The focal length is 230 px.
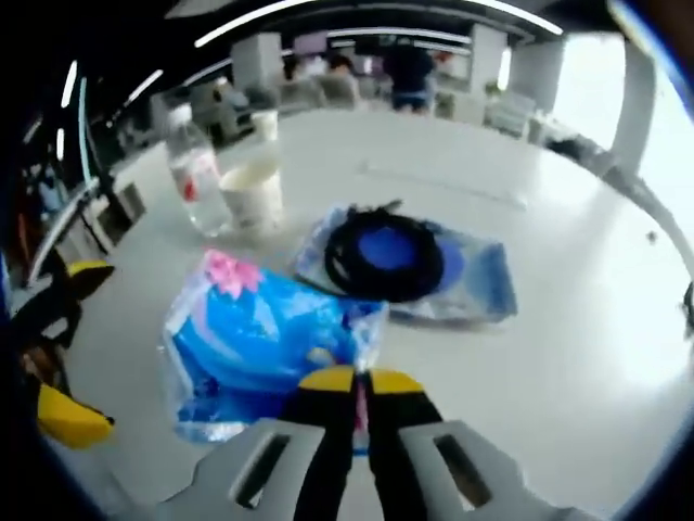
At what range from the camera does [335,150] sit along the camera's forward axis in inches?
17.32

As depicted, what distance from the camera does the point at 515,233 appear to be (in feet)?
0.84

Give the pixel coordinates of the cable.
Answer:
(382, 253)

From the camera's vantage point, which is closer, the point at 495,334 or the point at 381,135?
the point at 495,334

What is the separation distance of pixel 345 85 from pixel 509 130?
203.1cm

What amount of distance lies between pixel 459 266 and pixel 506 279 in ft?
0.17

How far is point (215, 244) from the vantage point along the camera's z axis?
10.09 inches

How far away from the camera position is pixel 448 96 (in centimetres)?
209.4

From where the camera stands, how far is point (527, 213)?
0.958 ft

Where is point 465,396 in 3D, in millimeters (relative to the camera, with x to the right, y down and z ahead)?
(82, 98, 138)

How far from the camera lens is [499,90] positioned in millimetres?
1805

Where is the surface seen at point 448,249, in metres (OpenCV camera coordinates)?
(0.096, -0.017, 0.227)

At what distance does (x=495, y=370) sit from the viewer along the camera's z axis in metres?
0.15

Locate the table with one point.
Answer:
[564, 359]

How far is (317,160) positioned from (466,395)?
0.43 metres

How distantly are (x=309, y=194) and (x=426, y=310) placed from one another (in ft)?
0.77

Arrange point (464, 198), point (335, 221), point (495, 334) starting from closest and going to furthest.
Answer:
point (495, 334), point (335, 221), point (464, 198)

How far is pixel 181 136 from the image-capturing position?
0.557 feet

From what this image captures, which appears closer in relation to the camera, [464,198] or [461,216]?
[461,216]
